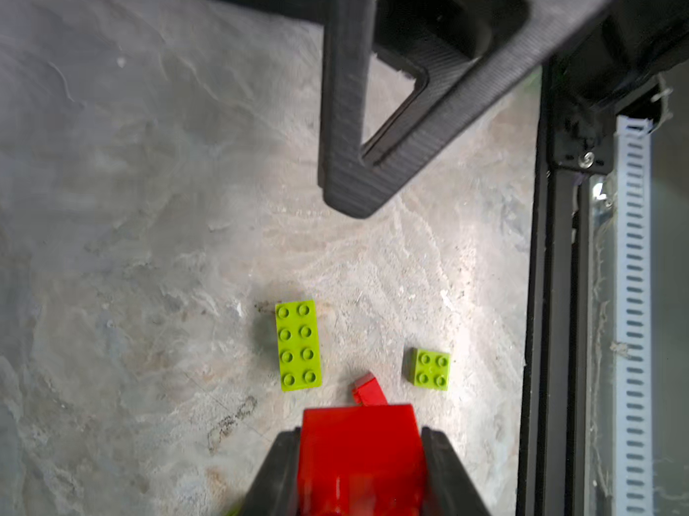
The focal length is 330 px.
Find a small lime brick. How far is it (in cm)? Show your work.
Location: (296, 321)
Edges: (278, 347), (318, 343)
Apparent size = √((318 − 278)² + (347 − 343)²) = 40 px
Real size ≈ 3.5 cm
Distance from the camera = focal length × real size / apparent size = 330 × 3.5 / 40 = 28.9 cm
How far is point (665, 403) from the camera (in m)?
0.34
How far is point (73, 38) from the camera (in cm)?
34.7
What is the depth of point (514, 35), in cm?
8.6
